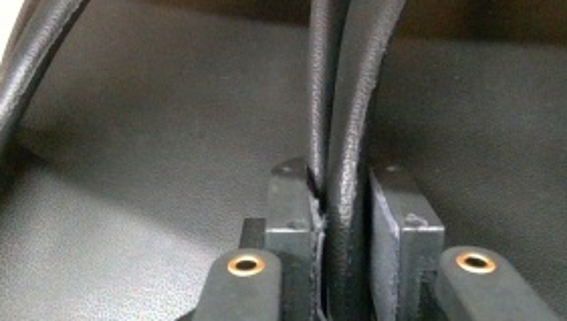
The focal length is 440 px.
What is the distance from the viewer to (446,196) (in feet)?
0.405

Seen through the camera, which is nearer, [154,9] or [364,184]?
[364,184]

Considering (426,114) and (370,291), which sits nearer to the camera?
(370,291)

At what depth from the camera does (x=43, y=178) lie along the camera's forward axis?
15.6 centimetres

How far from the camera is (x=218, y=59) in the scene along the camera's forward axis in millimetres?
168

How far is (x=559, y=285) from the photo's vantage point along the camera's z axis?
0.106 meters

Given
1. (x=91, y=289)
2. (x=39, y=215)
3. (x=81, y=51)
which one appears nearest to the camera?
(x=91, y=289)

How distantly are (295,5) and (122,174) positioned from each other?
0.092 meters

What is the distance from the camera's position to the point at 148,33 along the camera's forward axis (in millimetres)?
175

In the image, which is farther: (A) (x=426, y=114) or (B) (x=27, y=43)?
(A) (x=426, y=114)

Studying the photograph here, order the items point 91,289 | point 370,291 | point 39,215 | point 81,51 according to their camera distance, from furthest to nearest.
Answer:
point 81,51, point 39,215, point 91,289, point 370,291

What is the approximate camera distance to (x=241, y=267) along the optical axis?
70mm

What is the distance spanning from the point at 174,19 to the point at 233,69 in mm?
34

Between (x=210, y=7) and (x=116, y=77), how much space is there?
0.046 metres

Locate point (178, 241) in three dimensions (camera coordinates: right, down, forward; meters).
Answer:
(-0.031, 0.024, 0.130)

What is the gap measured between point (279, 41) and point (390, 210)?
0.109m

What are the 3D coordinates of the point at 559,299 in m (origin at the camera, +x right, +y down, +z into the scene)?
(0.068, 0.034, 0.104)

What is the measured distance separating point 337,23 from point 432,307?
2.49 inches

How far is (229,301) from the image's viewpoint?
6.1cm

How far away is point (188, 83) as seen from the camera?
0.541ft

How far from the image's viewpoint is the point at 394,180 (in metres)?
0.087

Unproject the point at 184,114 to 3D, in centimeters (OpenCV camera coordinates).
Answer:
(-3.5, -1.7, 15.9)

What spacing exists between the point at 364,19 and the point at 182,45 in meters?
0.100
